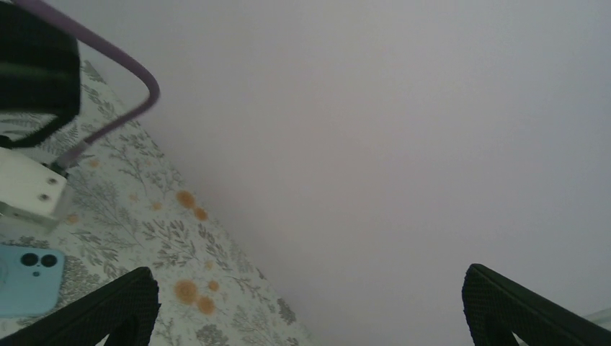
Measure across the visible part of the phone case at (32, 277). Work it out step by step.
Physical span ≈ 7.5 cm
Opposite edges: (32, 248), (32, 315)
Span in the image = 315 - 248 = 67 px
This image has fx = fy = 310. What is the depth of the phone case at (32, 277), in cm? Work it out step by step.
Distance = focal length * physical span / span in the image = 310 * 7.5 / 67 = 34.7 cm
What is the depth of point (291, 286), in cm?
62.7
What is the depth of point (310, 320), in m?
0.639
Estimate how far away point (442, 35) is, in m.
0.414
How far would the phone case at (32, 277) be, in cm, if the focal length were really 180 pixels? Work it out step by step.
Distance = focal length * physical span / span in the image = 180 * 7.5 / 67 = 20.1 cm
